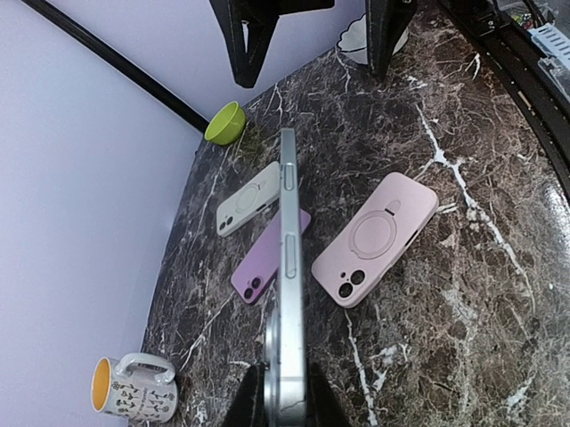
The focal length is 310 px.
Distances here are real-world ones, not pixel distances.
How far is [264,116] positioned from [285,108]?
6.9cm

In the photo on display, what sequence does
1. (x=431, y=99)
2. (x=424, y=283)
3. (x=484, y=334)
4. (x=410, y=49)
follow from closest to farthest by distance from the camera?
(x=484, y=334)
(x=424, y=283)
(x=431, y=99)
(x=410, y=49)

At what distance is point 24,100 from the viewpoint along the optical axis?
50.6 cm

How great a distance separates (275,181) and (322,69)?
286 mm

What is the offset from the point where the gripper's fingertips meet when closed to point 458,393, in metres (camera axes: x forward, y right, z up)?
(0.093, 0.142, -0.089)

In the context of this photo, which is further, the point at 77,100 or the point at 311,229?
the point at 77,100

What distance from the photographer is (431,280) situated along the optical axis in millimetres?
252

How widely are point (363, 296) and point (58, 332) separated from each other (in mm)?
555

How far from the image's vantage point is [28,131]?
0.506 m

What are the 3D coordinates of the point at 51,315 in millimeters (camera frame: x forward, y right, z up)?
(456, -438, -195)

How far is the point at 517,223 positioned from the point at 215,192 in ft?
1.766

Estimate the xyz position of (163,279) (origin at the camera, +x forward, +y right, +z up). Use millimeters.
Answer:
(610, -243, -139)

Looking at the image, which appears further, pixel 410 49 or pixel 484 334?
pixel 410 49

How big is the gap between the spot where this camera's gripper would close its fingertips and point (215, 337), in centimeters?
35.6

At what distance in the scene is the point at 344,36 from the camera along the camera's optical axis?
50.4cm

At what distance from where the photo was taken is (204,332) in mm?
435

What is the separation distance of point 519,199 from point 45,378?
0.753 metres

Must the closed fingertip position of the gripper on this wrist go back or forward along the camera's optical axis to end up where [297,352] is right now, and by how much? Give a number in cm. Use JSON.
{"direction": "back", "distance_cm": 1.8}

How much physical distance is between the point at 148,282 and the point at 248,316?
366 mm

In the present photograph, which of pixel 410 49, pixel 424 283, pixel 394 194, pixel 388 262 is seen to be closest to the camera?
pixel 424 283

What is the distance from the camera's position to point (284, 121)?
1.894 feet

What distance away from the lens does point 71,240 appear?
1.760 ft

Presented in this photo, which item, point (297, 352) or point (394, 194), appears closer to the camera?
point (297, 352)

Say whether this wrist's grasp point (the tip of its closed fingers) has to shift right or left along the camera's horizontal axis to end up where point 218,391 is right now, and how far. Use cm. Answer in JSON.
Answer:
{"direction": "left", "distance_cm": 8.1}

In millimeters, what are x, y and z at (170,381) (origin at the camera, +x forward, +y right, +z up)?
(394, -161, -251)

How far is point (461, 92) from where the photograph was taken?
31.8cm

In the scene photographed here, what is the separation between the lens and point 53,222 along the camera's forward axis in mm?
515
